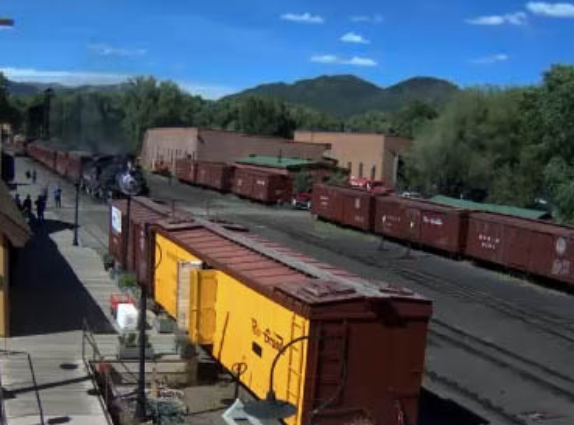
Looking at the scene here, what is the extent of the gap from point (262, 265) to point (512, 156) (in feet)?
205

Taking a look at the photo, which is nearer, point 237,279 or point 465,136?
point 237,279

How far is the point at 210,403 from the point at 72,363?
4.46 meters

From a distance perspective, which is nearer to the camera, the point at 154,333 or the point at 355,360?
the point at 355,360

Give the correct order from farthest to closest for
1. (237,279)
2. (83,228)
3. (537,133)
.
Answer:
(537,133) → (83,228) → (237,279)

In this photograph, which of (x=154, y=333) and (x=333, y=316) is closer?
(x=333, y=316)

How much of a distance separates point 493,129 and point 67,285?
5464 centimetres

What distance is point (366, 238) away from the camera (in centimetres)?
5266

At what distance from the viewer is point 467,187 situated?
77.5m

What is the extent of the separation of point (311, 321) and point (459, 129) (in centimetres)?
6580

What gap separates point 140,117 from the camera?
70129 millimetres

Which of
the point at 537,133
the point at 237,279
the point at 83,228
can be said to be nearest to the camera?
the point at 237,279

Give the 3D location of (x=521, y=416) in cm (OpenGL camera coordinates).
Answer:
(534, -463, -1850)

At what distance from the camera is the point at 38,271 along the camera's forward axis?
108 feet

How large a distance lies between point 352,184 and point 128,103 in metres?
21.4

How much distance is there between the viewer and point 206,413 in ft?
56.7

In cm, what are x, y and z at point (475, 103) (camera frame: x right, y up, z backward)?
(1770, 1019, -7842)

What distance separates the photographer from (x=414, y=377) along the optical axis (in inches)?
600

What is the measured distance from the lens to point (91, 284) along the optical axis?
31107 millimetres

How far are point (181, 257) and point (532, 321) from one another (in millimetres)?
13699

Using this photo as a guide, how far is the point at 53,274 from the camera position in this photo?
106ft

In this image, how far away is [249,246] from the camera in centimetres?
2101

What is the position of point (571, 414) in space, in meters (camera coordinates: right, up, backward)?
(6.56, -4.66, -18.79)
